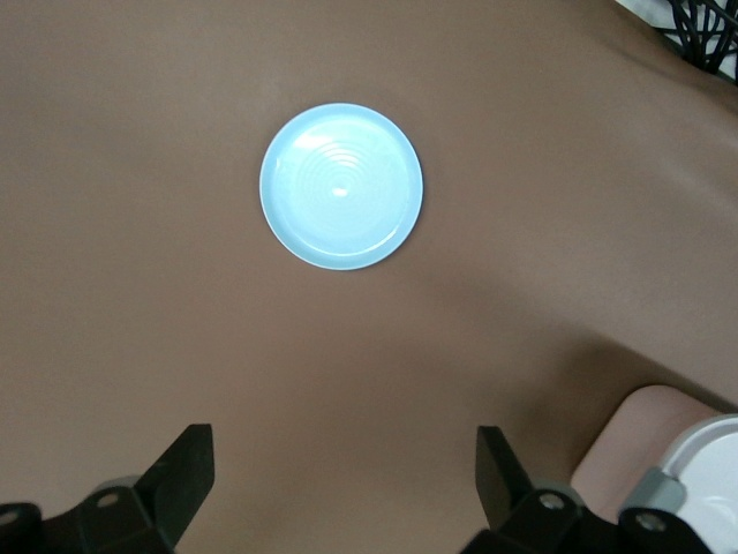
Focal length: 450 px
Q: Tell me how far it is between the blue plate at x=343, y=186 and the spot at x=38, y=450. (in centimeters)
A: About 54.4 centimeters.
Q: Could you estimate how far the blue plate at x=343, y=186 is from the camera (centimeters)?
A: About 51.7 centimeters.
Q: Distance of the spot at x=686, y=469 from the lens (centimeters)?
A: About 40.6 centimeters.
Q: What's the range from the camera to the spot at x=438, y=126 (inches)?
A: About 20.0 inches.
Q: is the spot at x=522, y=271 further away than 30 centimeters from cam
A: Yep.
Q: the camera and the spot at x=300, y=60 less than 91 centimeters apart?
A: Yep.
